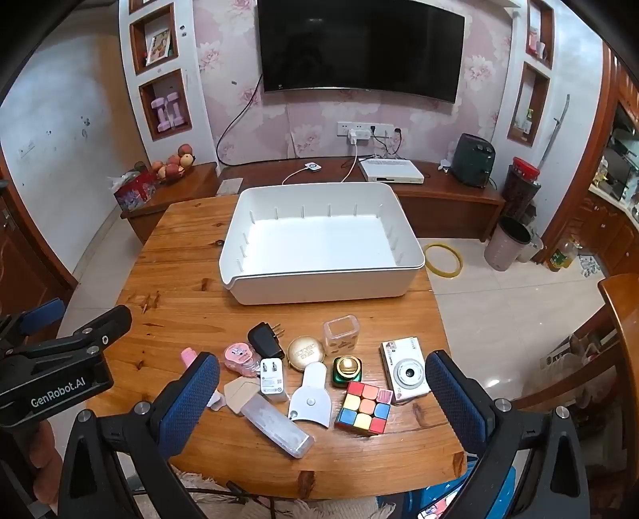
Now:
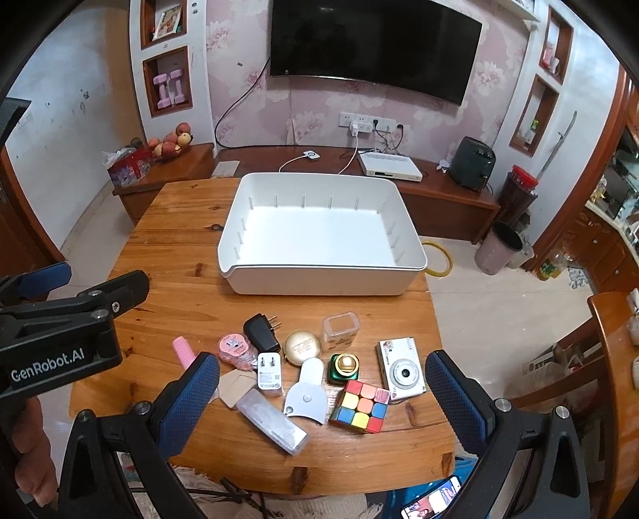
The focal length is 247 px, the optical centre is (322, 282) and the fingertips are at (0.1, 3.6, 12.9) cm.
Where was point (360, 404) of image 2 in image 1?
[362, 405]
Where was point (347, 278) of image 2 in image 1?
[347, 281]
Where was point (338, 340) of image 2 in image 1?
[339, 343]
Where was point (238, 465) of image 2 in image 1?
[245, 470]
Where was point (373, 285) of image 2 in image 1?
[373, 287]
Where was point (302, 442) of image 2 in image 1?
[305, 445]
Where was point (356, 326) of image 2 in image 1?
[356, 328]
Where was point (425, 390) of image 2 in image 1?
[430, 390]
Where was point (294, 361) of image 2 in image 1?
[298, 366]
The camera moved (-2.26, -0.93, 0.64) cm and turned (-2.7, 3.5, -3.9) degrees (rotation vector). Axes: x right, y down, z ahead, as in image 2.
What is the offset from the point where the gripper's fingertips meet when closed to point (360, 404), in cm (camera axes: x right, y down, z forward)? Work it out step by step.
Match in image 1: (362, 405)
Lens distortion: noticeable, but triangulation still works here
Without the rotation = (362, 405) rotated by (2.7, -3.5, 3.9) degrees = (338, 392)
Parallax in x = 338 - 360 = -22 px
Pixels from centre = 338 - 322 = 16 px
Depth = (focal length · move right - pixels from centre · move ahead) / parallax = (247 · (-2.26) - 16 · 0.64) / (-22) = (-558.22 - 10.24) / (-22) = -568.46 / (-22) = 25.8 cm
Right of the camera ≈ 4.4 cm
Down from the camera ≈ 14.1 cm
Offset = (right, down, depth) - fingertips = (4.4, 14.1, 25.8) - (0.1, 3.6, 12.9) = (4.3, 10.5, 12.9) cm
Between the fingers? no
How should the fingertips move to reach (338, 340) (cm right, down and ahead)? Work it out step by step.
Match in image 1: (339, 343)
Lens distortion: small
Without the rotation = (339, 343) rotated by (2.7, -3.5, 3.9) degrees = (320, 331)
Parallax in x = 320 - 338 = -18 px
Pixels from centre = 320 - 322 = -2 px
Depth = (focal length · move right - pixels from centre · move ahead) / parallax = (247 · (-2.26) - (-2) · 0.64) / (-18) = (-558.22 - (-1.28)) / (-18) = -556.94 / (-18) = 30.9 cm
Right of the camera = (x - centre x) · depth / focal length = (338 - 322) · 30.9 / 247 = 2.0 cm
Down from the camera = (y - centre y) · depth / focal length = (340 - 282) · 30.9 / 247 = 7.3 cm
Offset = (right, down, depth) - fingertips = (2.0, 7.3, 30.9) - (0.1, 3.6, 12.9) = (1.9, 3.7, 18.0) cm
Between the fingers? no
